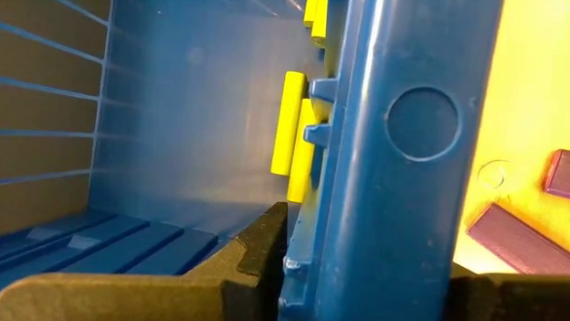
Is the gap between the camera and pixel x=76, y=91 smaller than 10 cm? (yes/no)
No.
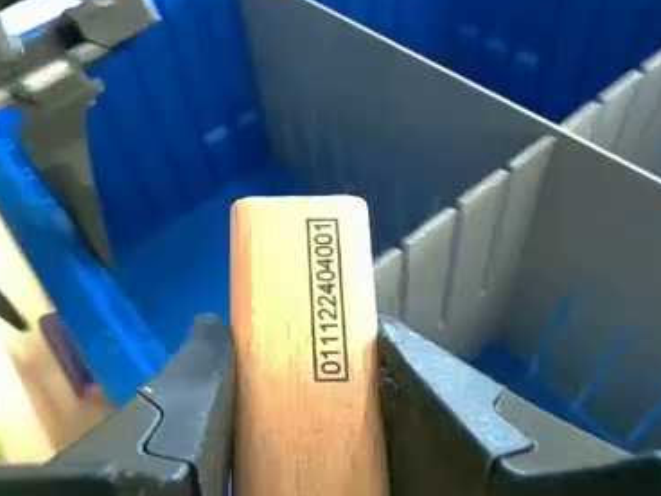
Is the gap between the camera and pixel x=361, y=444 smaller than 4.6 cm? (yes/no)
No.
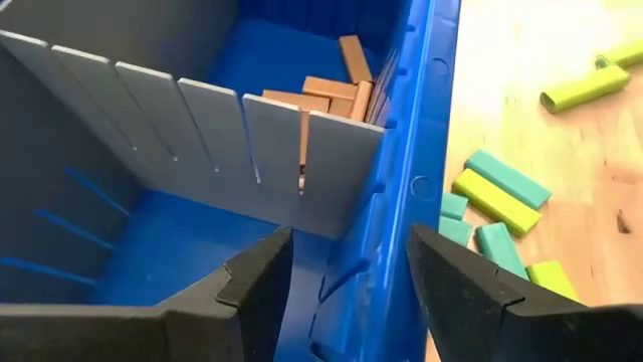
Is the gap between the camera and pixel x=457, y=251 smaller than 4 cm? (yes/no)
No.
